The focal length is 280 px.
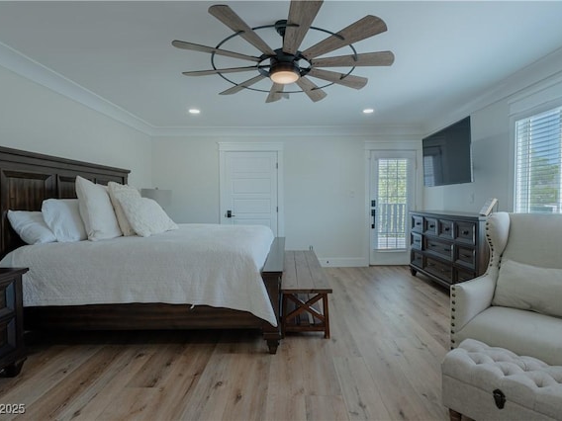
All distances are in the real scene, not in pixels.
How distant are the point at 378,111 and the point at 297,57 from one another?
239 cm

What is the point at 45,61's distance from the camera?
8.27 feet

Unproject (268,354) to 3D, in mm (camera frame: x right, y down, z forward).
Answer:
(-91, 1099, 2151)

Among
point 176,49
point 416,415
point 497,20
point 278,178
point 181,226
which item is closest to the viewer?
point 416,415

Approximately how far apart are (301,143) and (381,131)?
1.40m

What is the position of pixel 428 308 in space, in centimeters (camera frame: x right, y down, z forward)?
(158, 105, 297)

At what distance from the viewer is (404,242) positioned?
491 centimetres

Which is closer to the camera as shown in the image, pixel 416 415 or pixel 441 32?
pixel 416 415

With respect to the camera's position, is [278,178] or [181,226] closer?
[181,226]

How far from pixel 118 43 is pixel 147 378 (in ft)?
8.09

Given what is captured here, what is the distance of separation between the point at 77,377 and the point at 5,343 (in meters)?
0.48

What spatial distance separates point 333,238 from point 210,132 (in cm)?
281

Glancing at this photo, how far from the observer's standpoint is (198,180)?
4.91m

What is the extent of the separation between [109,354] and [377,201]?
4.23m

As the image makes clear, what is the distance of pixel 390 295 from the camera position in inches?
133

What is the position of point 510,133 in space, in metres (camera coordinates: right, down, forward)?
(2.49, -0.83, 3.01)

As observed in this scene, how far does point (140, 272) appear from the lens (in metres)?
2.14

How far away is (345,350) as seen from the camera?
85.7 inches

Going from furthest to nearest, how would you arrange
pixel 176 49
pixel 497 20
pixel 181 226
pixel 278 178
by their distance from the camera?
pixel 278 178, pixel 181 226, pixel 176 49, pixel 497 20

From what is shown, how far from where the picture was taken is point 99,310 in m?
2.21

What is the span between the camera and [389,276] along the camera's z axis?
4255mm

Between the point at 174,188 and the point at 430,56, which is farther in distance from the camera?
the point at 174,188

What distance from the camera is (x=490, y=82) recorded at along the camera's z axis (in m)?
2.96
